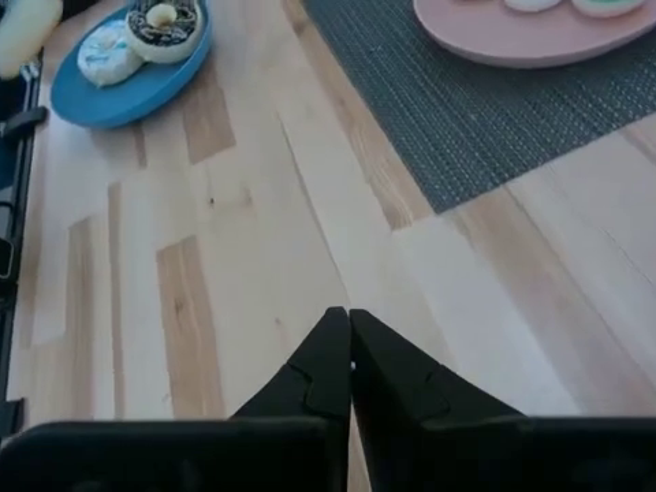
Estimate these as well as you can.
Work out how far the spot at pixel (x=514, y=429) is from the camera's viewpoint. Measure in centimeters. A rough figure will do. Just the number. 4
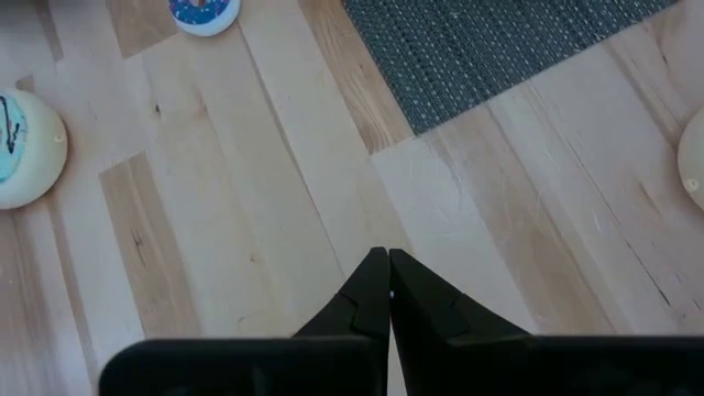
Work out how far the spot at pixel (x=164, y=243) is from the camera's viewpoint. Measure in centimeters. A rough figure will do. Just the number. 23
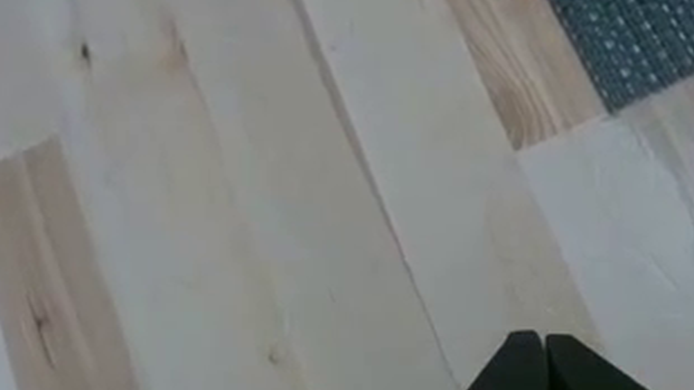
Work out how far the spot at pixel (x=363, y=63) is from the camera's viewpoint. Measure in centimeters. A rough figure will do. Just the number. 24
